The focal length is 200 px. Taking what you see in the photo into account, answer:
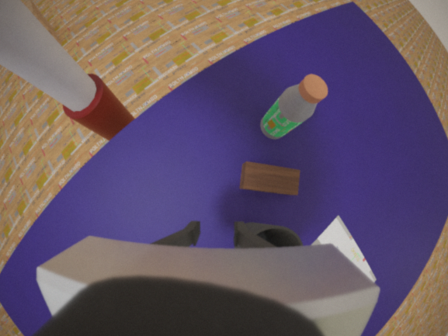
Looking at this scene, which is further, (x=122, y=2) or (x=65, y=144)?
(x=122, y=2)

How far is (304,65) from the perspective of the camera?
35.4cm

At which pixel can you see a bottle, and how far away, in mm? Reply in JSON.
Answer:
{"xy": [293, 106], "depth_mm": 218}

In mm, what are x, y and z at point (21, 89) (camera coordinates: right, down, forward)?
(-1409, -563, 856)

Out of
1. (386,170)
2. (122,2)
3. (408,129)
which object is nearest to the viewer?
(386,170)

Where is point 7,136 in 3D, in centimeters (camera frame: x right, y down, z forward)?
(-145.8, -22.4, 81.0)

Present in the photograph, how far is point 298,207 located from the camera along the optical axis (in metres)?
0.318

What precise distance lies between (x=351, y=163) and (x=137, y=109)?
3.061 ft

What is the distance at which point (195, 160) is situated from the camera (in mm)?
309

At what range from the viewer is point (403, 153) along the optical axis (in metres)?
0.363

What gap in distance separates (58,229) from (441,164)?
100.3 centimetres

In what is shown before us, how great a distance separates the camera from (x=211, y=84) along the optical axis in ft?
1.073

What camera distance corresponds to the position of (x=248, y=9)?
3.543ft

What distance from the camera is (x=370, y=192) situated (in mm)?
338

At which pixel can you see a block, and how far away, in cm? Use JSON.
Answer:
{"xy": [269, 178], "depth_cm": 28.8}

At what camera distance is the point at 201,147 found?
1.026ft

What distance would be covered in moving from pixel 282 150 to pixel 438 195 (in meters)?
0.574

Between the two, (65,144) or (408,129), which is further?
(65,144)

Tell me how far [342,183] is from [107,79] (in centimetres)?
116.8
